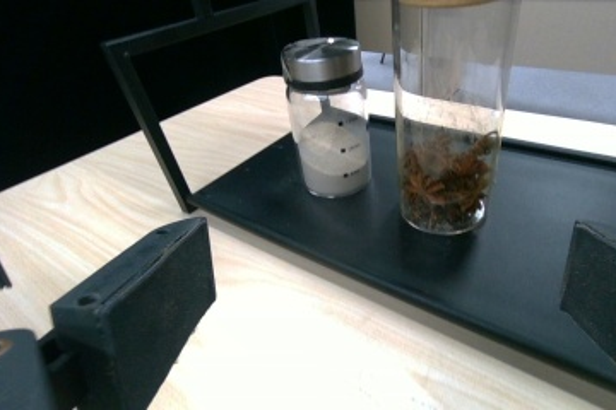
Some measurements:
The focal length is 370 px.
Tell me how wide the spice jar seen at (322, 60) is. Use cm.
5.3 cm
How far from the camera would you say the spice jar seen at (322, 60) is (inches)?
9.2 in
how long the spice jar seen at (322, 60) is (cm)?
11.6 cm
